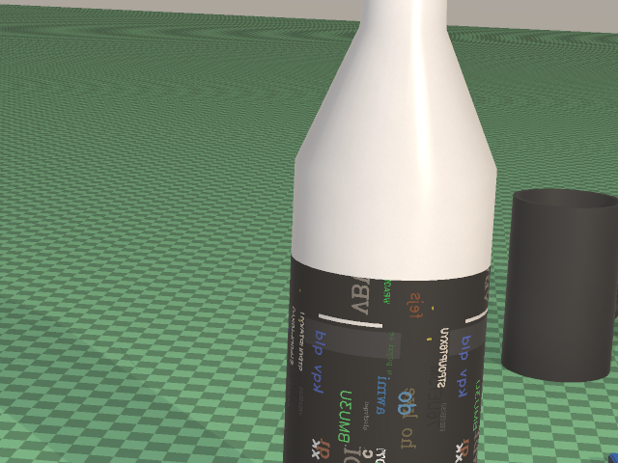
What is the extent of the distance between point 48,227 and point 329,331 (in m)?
0.819

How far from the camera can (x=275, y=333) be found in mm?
966

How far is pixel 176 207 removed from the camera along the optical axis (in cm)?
140.2

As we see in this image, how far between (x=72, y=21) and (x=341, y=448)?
3983 millimetres

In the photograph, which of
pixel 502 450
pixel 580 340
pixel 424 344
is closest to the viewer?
pixel 424 344

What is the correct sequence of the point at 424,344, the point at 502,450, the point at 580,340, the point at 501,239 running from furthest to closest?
the point at 501,239
the point at 580,340
the point at 502,450
the point at 424,344

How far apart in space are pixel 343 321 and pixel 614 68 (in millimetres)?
3040

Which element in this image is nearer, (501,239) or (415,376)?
(415,376)

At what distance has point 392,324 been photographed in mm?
496

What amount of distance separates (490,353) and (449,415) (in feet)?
1.422

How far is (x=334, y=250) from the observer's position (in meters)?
0.498

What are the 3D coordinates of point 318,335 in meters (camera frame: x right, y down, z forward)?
(0.003, 0.038, 0.509)

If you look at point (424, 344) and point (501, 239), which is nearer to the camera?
point (424, 344)

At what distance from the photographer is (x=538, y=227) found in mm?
870

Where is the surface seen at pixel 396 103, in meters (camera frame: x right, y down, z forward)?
(0.031, -0.045, 0.492)

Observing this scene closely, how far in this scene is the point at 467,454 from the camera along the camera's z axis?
52.4 cm

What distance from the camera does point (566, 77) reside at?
10.138 ft

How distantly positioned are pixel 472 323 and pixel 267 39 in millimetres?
3475

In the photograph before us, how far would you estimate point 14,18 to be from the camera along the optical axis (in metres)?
4.375

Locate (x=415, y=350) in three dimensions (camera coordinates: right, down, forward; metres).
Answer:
(0.038, 0.043, 0.499)

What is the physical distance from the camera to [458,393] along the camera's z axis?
0.512 m

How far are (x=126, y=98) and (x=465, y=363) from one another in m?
1.875

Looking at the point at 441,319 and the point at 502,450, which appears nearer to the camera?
the point at 441,319
